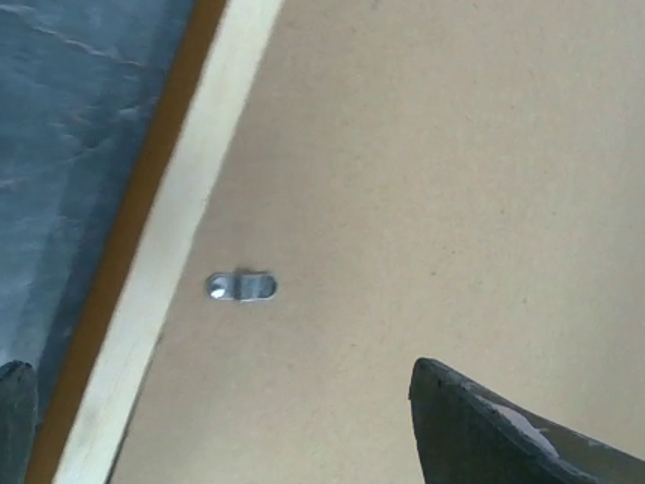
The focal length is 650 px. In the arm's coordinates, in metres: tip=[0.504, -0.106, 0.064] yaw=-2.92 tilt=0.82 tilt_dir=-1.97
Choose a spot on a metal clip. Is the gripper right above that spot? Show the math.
Metal clip: at (243, 285)
Spot straight below the gripper: (149, 335)
Error right in the picture: about 0.034 m
Error up in the picture: about 0.010 m
Picture right, in the arm's axes = (cos(yaw), sin(yaw)) = (cos(-2.92), sin(-2.92)) = (-0.976, -0.220)
Picture up, in the arm's axes = (-sin(yaw), cos(yaw)) = (0.220, -0.976)
Move = error right * picture right + error up * picture up = 0.034 * (-0.976, -0.220) + 0.010 * (0.220, -0.976) = (-0.031, -0.017) m
New position = tip + move = (0.504, -0.106) + (-0.031, -0.017) = (0.473, -0.123) m
Distance to move = sqrt((-0.031)^2 + (-0.017)^2) = 0.035 m
Lined up (within 0.02 m)? 0.035 >= 0.02, so no
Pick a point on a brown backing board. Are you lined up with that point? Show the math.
Brown backing board: at (495, 200)
Spot straight below the gripper: (149, 335)
Error right in the picture: about 0.152 m
Error up in the picture: about 0.028 m
Picture right, in the arm's axes = (cos(yaw), sin(yaw)) = (cos(-2.92), sin(-2.92)) = (-0.976, -0.220)
Picture up, in the arm's axes = (-sin(yaw), cos(yaw)) = (0.220, -0.976)
Move = error right * picture right + error up * picture up = 0.152 * (-0.976, -0.220) + 0.028 * (0.220, -0.976) = (-0.142, -0.061) m
New position = tip + move = (0.504, -0.106) + (-0.142, -0.061) = (0.362, -0.167) m
Distance to move = sqrt((-0.142)^2 + (-0.061)^2) = 0.155 m
Lined up (within 0.02 m)? 0.155 >= 0.02, so no
